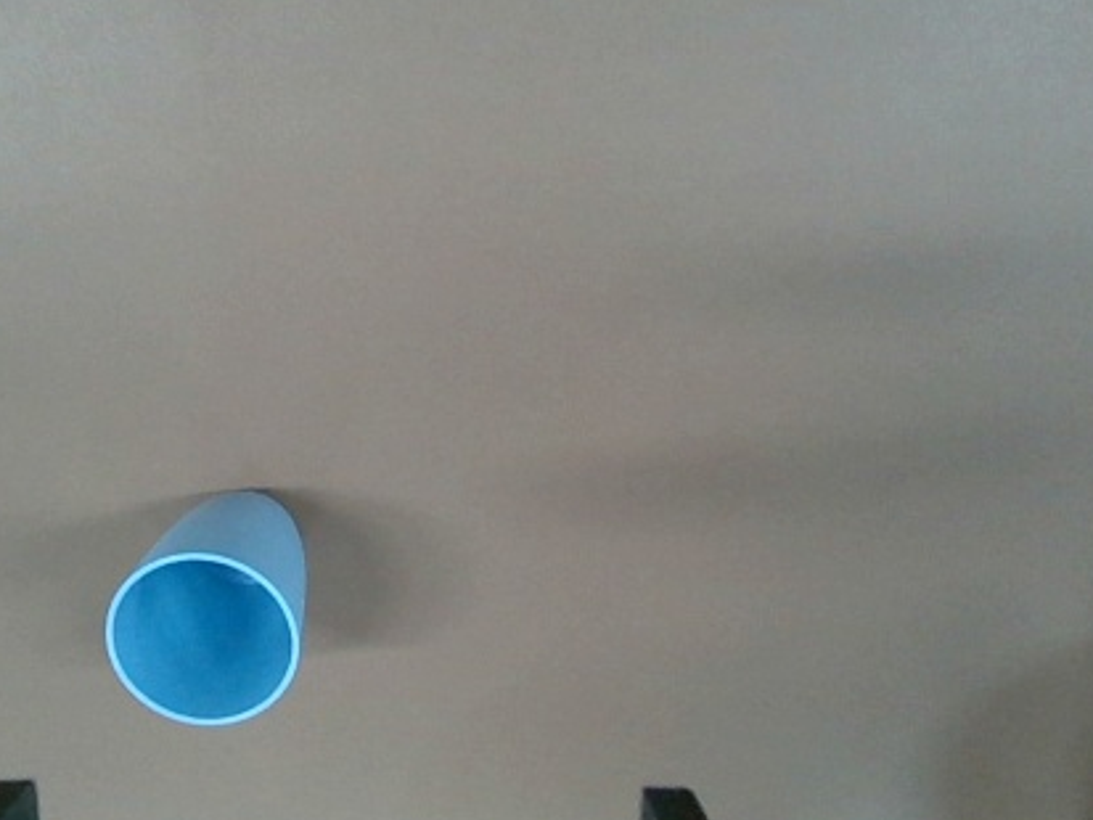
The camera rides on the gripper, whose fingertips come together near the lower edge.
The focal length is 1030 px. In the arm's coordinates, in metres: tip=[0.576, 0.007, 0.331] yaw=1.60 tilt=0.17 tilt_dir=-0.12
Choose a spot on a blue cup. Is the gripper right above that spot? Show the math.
Blue cup: at (207, 612)
Spot straight below the gripper: (403, 365)
Gap right in the picture ≈ -0.095 m
Gap up in the picture ≈ -0.114 m
Picture right, in the arm's axes = (cos(yaw), sin(yaw)) = (cos(1.60), sin(1.60)) = (-0.029, 1.000)
Picture up, in the arm's axes = (-sin(yaw), cos(yaw)) = (-1.000, -0.029)
Move = gap right × picture right + gap up × picture up = -0.095 × (-0.029, 1.000) + (-0.114) × (-1.000, -0.029) = (0.117, -0.092) m
New position = tip + move = (0.576, 0.007) + (0.117, -0.092) = (0.693, -0.085) m
Length of the move = √(0.117² + (-0.092)²) = 0.149 m
Lined up (within 0.02 m)? 0.149 ≥ 0.02, so no
